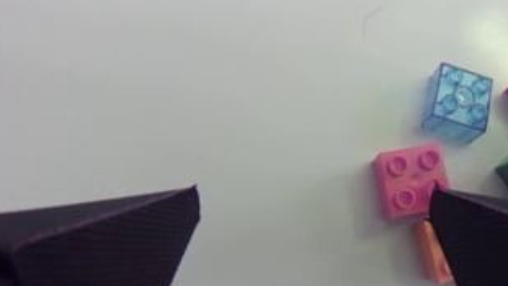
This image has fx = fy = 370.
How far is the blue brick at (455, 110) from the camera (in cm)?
19.0
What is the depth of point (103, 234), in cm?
6.5
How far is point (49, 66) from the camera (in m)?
0.209
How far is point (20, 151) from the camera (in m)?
0.189
